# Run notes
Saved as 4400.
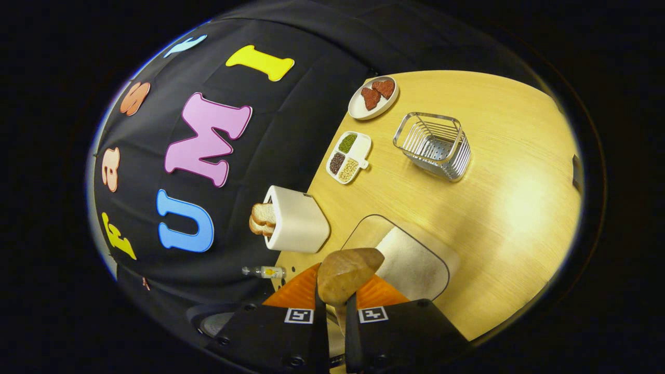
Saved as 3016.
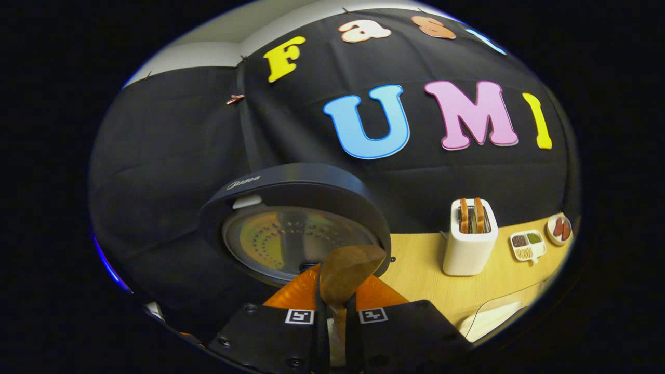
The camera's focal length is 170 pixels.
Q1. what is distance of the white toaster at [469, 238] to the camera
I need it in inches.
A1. The depth is 10.2 inches.

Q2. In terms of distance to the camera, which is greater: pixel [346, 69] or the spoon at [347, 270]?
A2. It's pixel [346, 69].

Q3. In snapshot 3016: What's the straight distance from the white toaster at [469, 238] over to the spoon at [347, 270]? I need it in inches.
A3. Just about 13.6 inches.

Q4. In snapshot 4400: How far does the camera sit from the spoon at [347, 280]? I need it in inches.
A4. Its depth is about 3.3 inches.

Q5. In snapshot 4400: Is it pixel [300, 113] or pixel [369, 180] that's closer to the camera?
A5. Pixel [369, 180], it seems.

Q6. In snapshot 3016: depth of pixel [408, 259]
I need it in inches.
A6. Around 18.3 inches.

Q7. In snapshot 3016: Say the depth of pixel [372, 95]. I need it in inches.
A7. 20.6 inches.

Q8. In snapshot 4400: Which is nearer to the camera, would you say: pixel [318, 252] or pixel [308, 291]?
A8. Pixel [308, 291], by the look of it.

